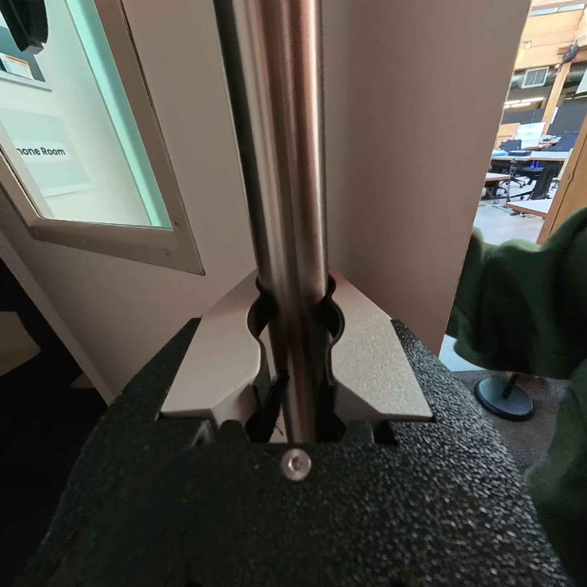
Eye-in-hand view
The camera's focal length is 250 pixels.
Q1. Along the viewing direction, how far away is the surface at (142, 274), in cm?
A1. About 35.6 cm from the camera.

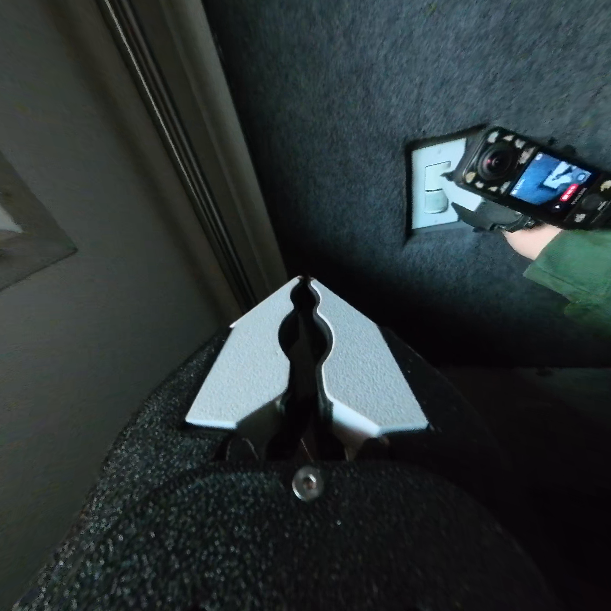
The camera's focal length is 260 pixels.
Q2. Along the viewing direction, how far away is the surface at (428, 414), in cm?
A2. About 6.6 cm from the camera.

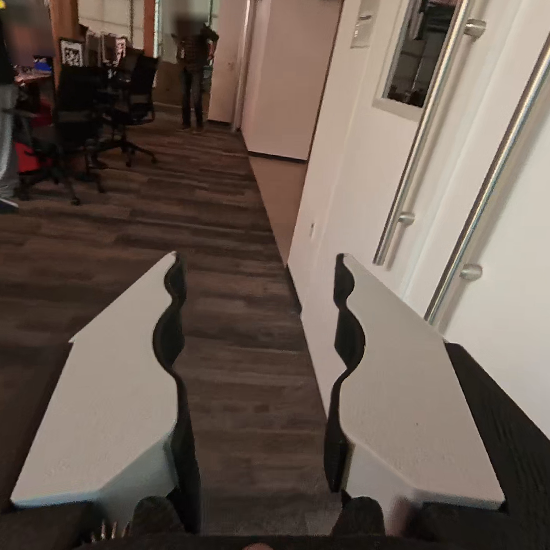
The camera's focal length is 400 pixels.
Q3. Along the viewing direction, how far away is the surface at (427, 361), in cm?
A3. About 8.8 cm from the camera.

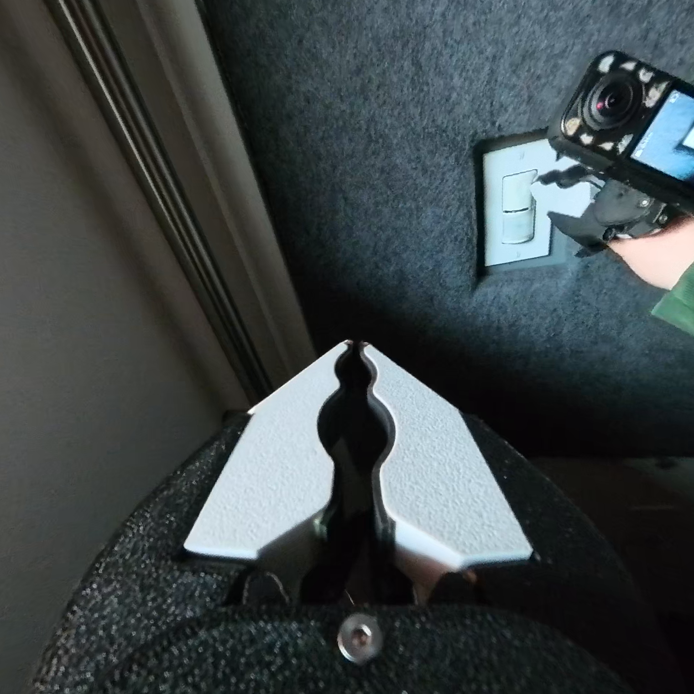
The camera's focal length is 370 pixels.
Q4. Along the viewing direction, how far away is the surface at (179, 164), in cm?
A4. About 32.4 cm from the camera.

